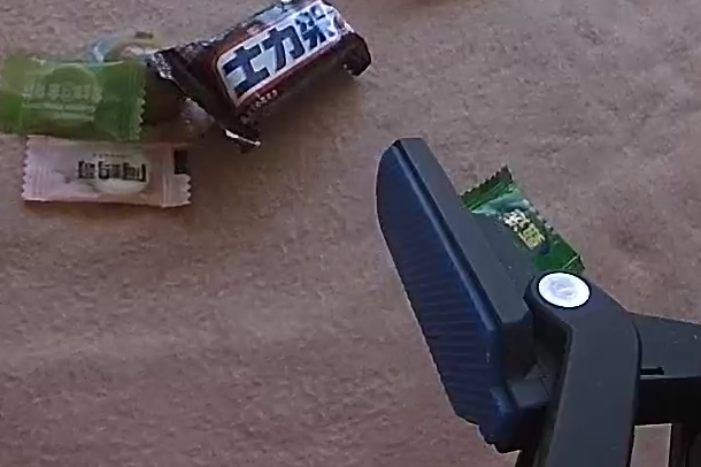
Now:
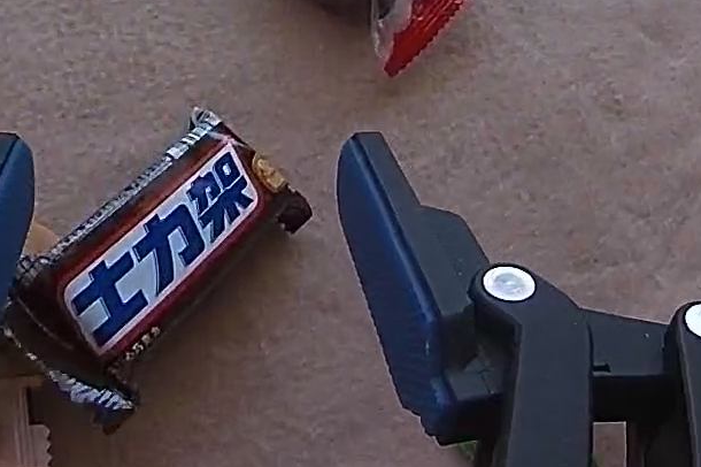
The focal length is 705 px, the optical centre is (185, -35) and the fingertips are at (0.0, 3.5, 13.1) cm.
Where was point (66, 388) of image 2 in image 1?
[214, 122]
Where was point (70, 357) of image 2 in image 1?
[216, 107]
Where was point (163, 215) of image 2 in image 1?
[279, 29]
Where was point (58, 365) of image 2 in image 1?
[208, 110]
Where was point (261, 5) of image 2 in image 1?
out of view
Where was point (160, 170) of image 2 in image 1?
[275, 9]
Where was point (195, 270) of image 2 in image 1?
[299, 63]
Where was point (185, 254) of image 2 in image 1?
[293, 53]
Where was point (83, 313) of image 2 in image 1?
[228, 74]
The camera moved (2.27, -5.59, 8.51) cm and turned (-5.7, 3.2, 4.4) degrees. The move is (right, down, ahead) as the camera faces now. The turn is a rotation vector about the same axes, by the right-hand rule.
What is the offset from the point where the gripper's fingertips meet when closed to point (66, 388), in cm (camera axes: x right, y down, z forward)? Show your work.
Match in image 1: (214, 122)
Lens distortion: too large to triangulate
Depth: about 11.6 cm
Right of the camera: about -2.3 cm
Down from the camera: about 8.1 cm
Offset = (right, down, depth) - fingertips = (-2.3, 8.1, 11.6) - (0.0, 3.5, 13.1) = (-2.3, 4.6, -1.5) cm
Between the fingers? no
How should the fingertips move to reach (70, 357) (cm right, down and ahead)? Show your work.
Match in image 1: (216, 107)
Lens distortion: too large to triangulate
Depth: about 12.1 cm
Right of the camera: about -2.2 cm
Down from the camera: about 7.6 cm
Offset = (right, down, depth) - fingertips = (-2.2, 7.6, 12.1) - (0.0, 3.5, 13.1) = (-2.2, 4.1, -1.0) cm
Between the fingers? no
